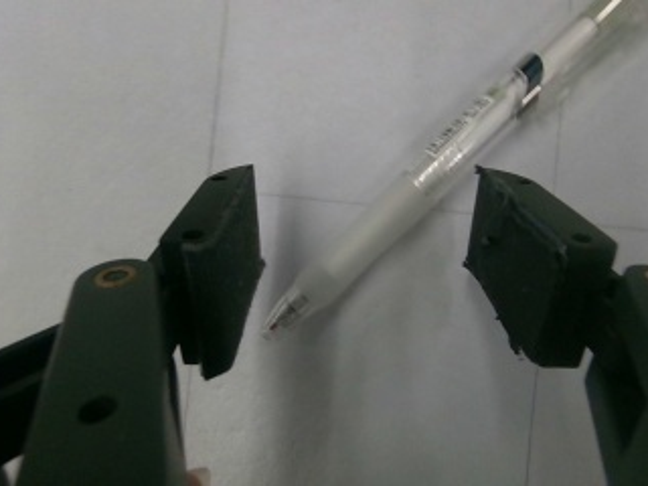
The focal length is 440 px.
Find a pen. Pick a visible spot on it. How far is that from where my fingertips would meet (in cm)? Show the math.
Where the fingertips would meet: pixel (355, 224), depth: about 10.8 cm
Pen: pixel (424, 183), depth: about 11.7 cm
Ahead = object depth - fingertip depth = 11.7 - 10.8 = 0.9 cm
Right of the fingertips: about 1.9 cm
Down from the fingertips: about -1.1 cm
Straight-line distance = sqrt(ahead^2 + right^2 + down^2) = sqrt(0.9^2 + 1.9^2 + (-1.1)^2) = 2.4 cm
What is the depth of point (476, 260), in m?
0.109
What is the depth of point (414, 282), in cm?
11.8
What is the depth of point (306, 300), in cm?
12.0
